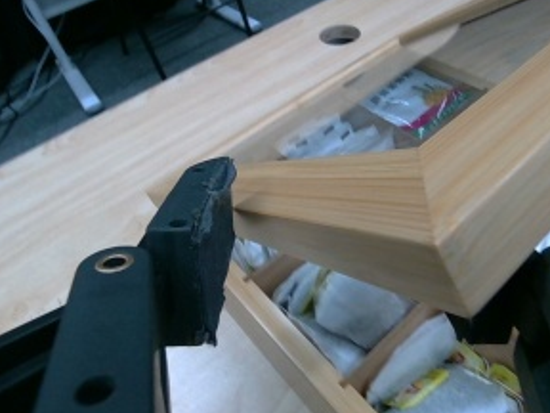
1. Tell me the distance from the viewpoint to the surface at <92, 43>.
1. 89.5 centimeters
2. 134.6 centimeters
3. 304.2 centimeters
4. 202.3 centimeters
4
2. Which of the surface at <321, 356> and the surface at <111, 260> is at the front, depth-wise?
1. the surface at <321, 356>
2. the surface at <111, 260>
2
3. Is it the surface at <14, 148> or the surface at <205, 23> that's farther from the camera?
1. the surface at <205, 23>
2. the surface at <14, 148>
1
